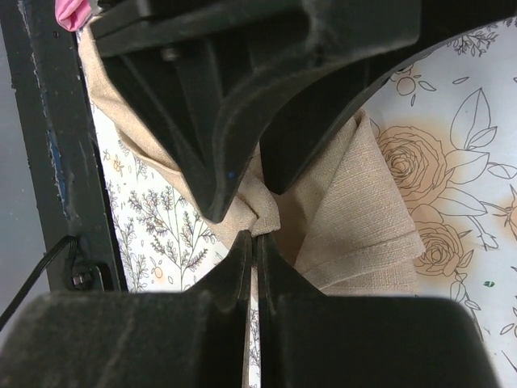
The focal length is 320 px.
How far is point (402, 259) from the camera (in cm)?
13.3
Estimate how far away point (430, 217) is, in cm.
14.8
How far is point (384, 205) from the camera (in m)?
0.136
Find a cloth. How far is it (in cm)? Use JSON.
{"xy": [73, 12], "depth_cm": 25.4}
